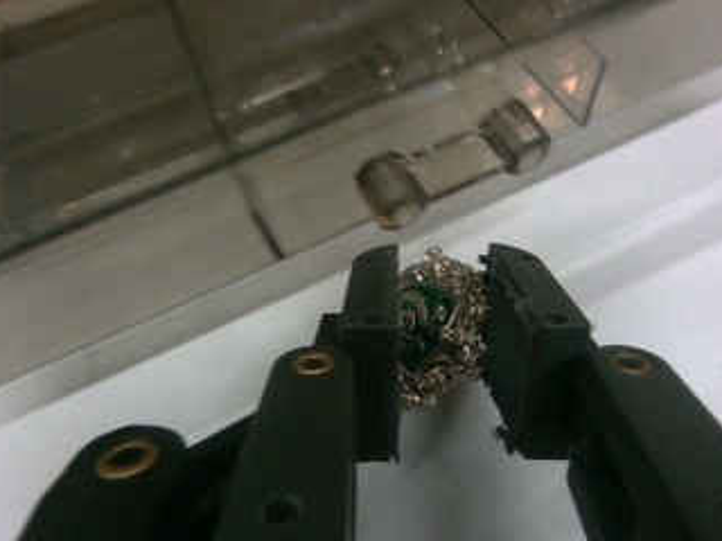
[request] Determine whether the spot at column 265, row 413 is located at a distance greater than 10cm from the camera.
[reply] No
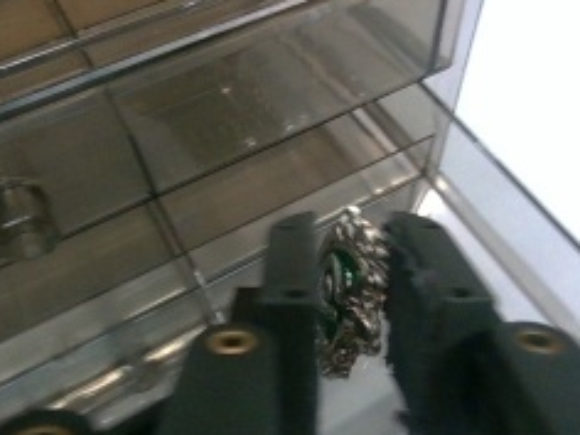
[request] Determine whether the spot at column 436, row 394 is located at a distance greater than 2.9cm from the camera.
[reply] Yes
